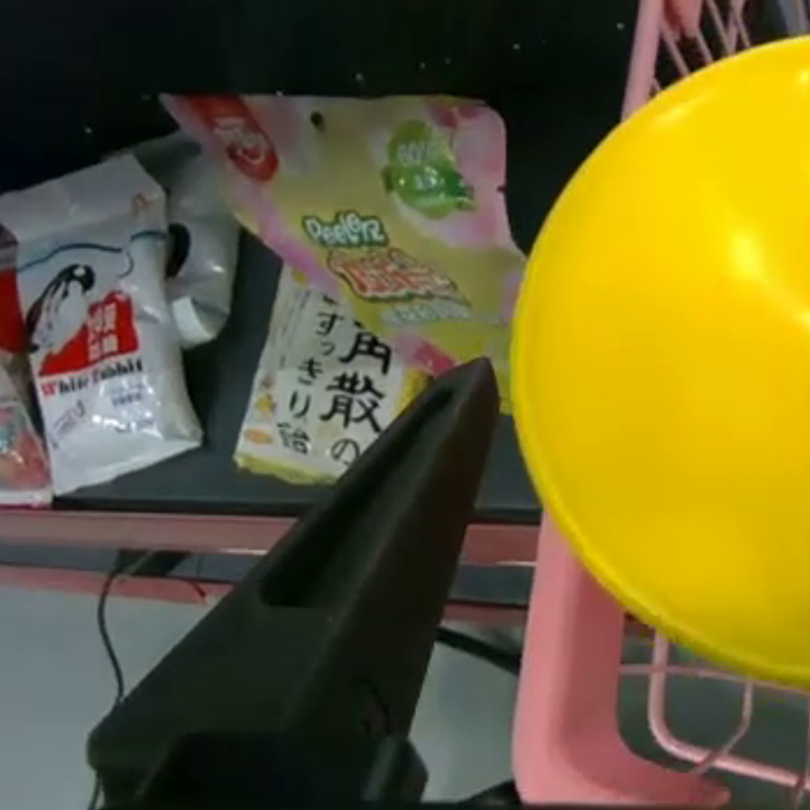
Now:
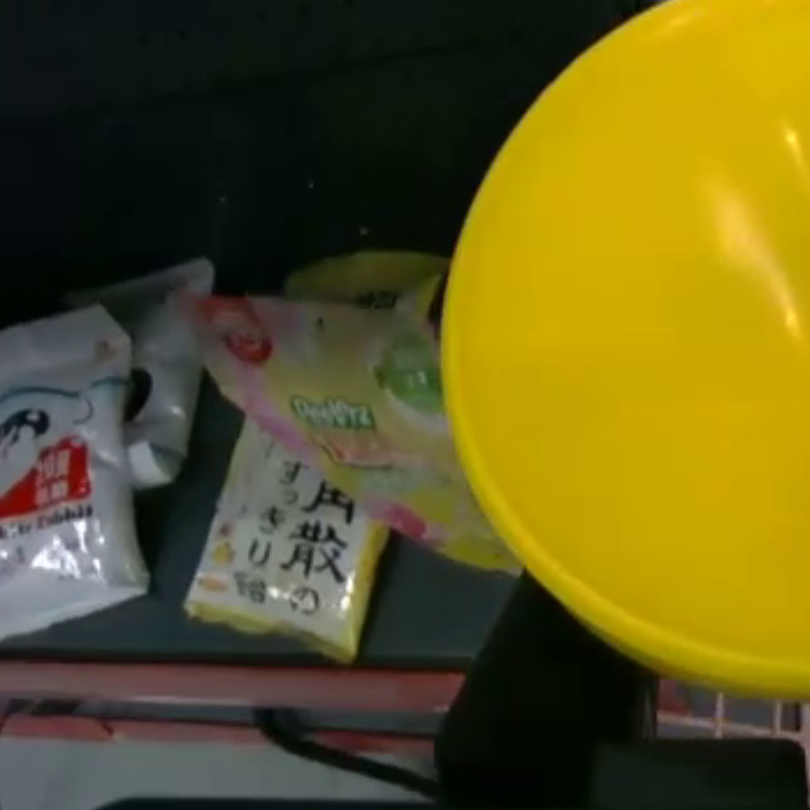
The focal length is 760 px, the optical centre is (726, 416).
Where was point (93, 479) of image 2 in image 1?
[140, 333]
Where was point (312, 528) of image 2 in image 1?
[349, 379]
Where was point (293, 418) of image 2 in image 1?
[308, 243]
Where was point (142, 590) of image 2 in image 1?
[196, 443]
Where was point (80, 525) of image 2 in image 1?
[131, 379]
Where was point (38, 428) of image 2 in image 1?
[85, 283]
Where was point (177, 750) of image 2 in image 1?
hidden
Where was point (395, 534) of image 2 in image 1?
[429, 380]
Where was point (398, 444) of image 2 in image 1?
[414, 263]
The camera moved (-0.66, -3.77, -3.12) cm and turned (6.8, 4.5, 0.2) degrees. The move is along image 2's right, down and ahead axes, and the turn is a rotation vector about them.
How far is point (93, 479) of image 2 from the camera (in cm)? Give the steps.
In image 1: (140, 333)
Lens distortion: small
Corrected for the turn = (140, 333) rotated by (-6.8, -4.5, -0.2) degrees = (42, 423)
Disparity in y = 423 − 479 = -56 px
Pixels from centre = 423 − 416 = 7 px
Depth = (focal length × move down − pixels from centre × move ahead) ÷ disparity = (760 × (-3.77) − 7 × (-3.12)) ÷ (-56) = (-2865.2 − (-21.84)) ÷ (-56) = -2843.36 ÷ (-56) = 50.8 cm
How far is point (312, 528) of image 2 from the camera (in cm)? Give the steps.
In image 1: (349, 379)
Lens distortion: small
Corrected for the turn = (349, 379) rotated by (-6.8, -4.5, -0.2) degrees = (271, 471)
Disparity in y = 471 − 528 = -57 px
Pixels from centre = 471 − 416 = 55 px
Depth = (focal length × move down − pixels from centre × move ahead) ÷ disparity = (760 × (-3.77) − 55 × (-3.12)) ÷ (-57) = (-2865.2 − (-171.6)) ÷ (-57) = -2693.6 ÷ (-57) = 47.3 cm
